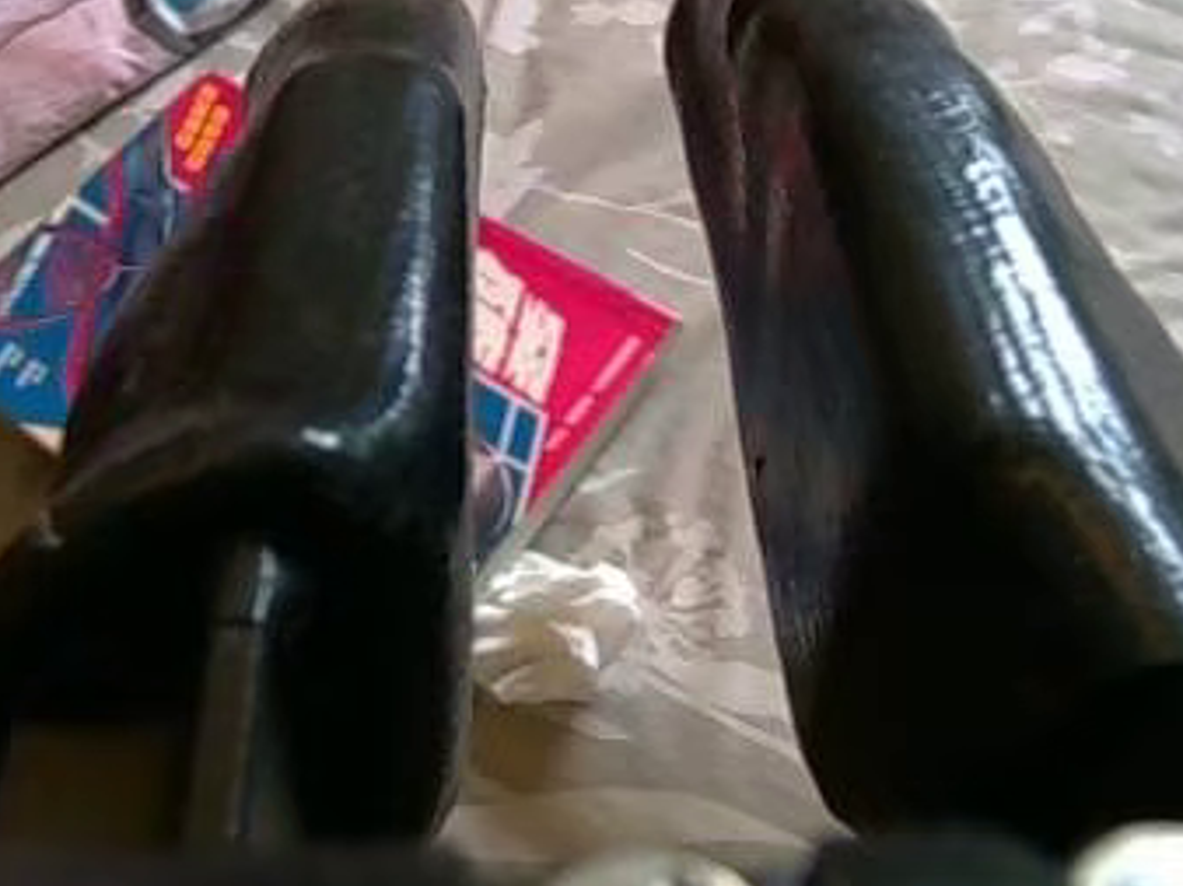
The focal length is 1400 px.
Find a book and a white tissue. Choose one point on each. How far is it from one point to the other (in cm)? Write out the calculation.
Book: pixel (565, 341), depth: about 44.9 cm
White tissue: pixel (558, 621), depth: about 39.4 cm
Difference across the image: about 7.6 cm
Depth difference = 44.9 - 39.4 = 5.5 cm
Total distance = sqrt(difference across the image^2 + depth difference^2) = sqrt(7.6^2 + 5.5^2) = 9.4 cm
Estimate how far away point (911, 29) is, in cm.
8.4
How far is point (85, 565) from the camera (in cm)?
7.2
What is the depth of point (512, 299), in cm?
46.0
